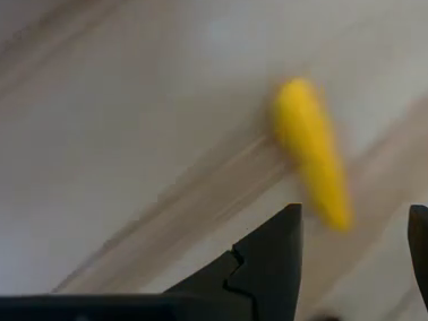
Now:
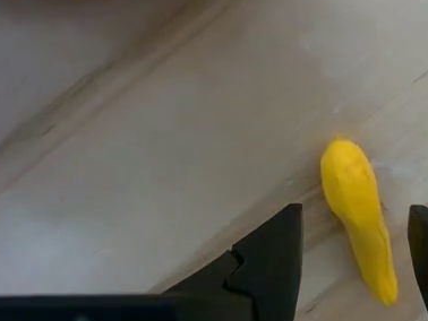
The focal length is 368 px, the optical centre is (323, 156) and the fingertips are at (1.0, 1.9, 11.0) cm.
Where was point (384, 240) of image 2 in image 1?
[338, 173]
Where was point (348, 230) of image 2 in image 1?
[303, 163]
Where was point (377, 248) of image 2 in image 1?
[331, 176]
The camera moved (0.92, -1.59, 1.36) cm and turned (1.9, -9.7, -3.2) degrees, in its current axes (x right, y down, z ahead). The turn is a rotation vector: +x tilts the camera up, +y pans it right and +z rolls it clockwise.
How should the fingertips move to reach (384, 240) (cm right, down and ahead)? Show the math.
In image 1: (338, 173)
Lens distortion: small
With the camera's turn undone = (338, 173) rotated by (-1.9, 9.7, 3.2) degrees = (400, 188)
Parallax in y = 188 - 240 = -52 px
Pixels from centre = 188 - 156 = 32 px
Depth = (focal length * move down - pixels from centre * move ahead) / parallax = (368 * (-1.59) - 32 * 1.36) / (-52) = (-585.12 - 43.52) / (-52) = -628.64 / (-52) = 12.1 cm
Right of the camera = (x - centre x) * depth / focal length = (384 - 323) * 12.1 / 368 = 2.0 cm
Down from the camera = (y - centre y) * depth / focal length = (240 - 156) * 12.1 / 368 = 2.8 cm
From the fingertips = (right, down, depth) - fingertips = (2.0, 2.8, 12.1) - (1.0, 1.9, 11.0) = (1.0, 0.9, 1.1) cm
Would the fingertips close on that exact spot? maybe
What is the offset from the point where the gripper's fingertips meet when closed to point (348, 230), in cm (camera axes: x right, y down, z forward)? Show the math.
In image 1: (303, 163)
Lens distortion: small
With the camera's turn undone = (303, 163) rotated by (-1.9, 9.7, 3.2) degrees = (365, 176)
Parallax in y = 176 - 230 = -54 px
Pixels from centre = 176 - 156 = 20 px
Depth = (focal length * move down - pixels from centre * move ahead) / parallax = (368 * (-1.59) - 20 * 1.36) / (-54) = (-585.12 - 27.2) / (-54) = -612.32 / (-54) = 11.3 cm
Right of the camera = (x - centre x) * depth / focal length = (348 - 323) * 11.3 / 368 = 0.8 cm
Down from the camera = (y - centre y) * depth / focal length = (230 - 156) * 11.3 / 368 = 2.3 cm
From the fingertips = (right, down, depth) - fingertips = (0.8, 2.3, 11.3) - (1.0, 1.9, 11.0) = (-0.2, 0.4, 0.3) cm
Would the fingertips close on that exact spot? yes
